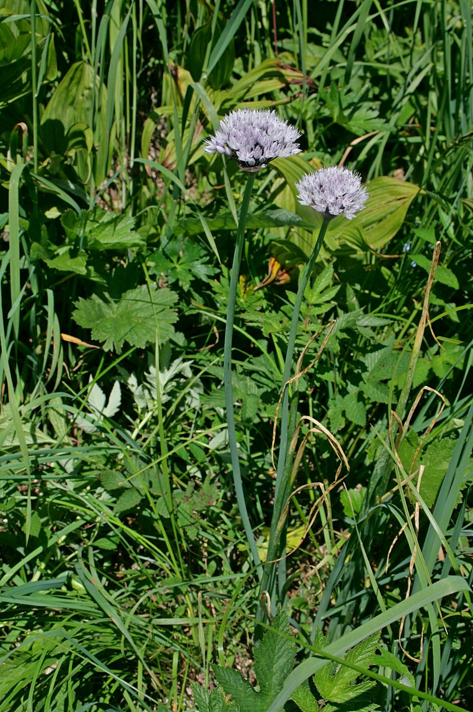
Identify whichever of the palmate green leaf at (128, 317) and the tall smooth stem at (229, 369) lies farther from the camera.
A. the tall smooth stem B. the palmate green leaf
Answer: B
